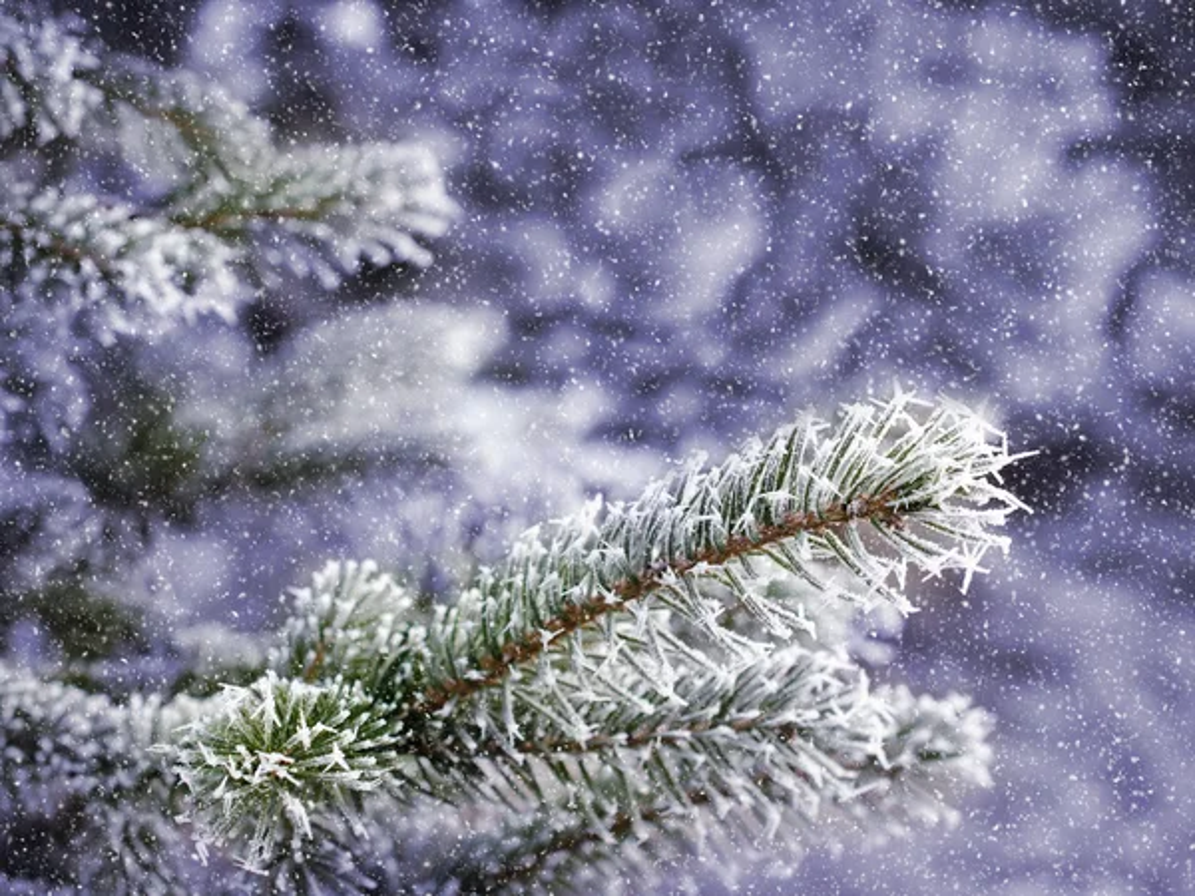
real distance the conifer sprig @ (638, 656) to the brown branch stem @ (642, 590) (cm) = 2.4
required jaw opening for the brown branch stem @ (642, 590) (cm) = 0.4
the brown branch stem @ (642, 590) max extent (cm) = 9.7
depth at the brown branch stem @ (642, 590) (cm) = 32.2
